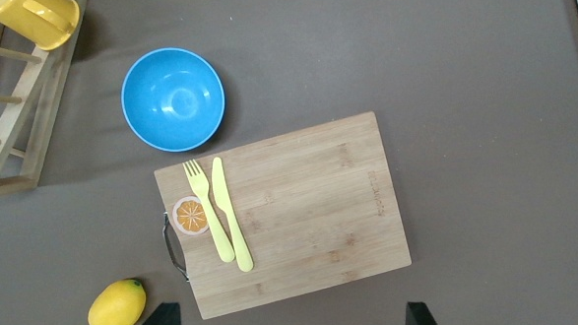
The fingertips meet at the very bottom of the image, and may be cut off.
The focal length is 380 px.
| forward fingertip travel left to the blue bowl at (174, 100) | 39 cm |
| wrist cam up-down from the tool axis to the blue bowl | up 12 cm |
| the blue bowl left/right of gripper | left |
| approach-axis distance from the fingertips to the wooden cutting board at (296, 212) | 39 cm |
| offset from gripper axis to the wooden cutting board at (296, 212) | left 2 cm; down 4 cm |
